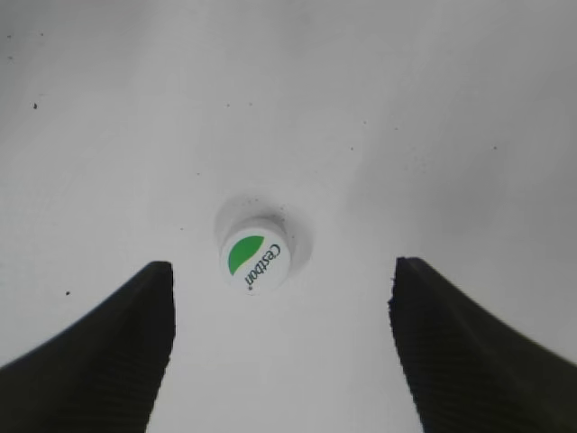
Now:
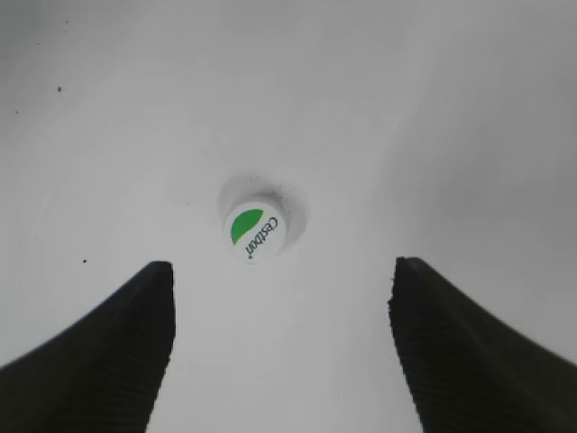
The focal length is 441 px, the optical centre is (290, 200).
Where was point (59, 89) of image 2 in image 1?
[35, 107]
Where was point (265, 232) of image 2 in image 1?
[266, 260]
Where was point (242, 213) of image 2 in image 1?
[241, 240]
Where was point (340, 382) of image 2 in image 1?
[351, 419]
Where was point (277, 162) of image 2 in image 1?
[278, 182]
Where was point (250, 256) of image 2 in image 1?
[250, 287]
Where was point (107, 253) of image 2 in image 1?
[93, 284]
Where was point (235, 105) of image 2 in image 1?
[231, 120]
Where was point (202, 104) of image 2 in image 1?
[194, 119]
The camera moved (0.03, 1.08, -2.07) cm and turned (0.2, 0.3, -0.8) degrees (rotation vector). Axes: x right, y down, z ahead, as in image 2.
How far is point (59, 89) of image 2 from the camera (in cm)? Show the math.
In image 1: (35, 107)
Lens distortion: small
With the camera's turn undone = (35, 107) rotated by (-0.2, -0.3, 0.8) degrees = (33, 105)
Parallax in x = 33 - 59 = -26 px
Pixels from centre = 33 - 290 = -257 px
Depth = (focal length · move right - pixels from centre · move ahead) / parallax = (441 · 0.03 - (-257) · (-2.07)) / (-26) = (13.23 - 531.99) / (-26) = -518.76 / (-26) = 20.0 cm
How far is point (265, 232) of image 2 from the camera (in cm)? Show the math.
In image 1: (266, 260)
Lens distortion: small
With the camera's turn undone = (266, 260) rotated by (-0.2, -0.3, 0.8) degrees = (263, 261)
Parallax in y = 261 - 232 = 29 px
Pixels from centre = 261 - 200 = 61 px
Depth = (focal length · move down - pixels from centre · move ahead) / parallax = (441 · 1.08 - 61 · (-2.07)) / 29 = (476.28 - (-126.27)) / 29 = 602.55 / 29 = 20.8 cm
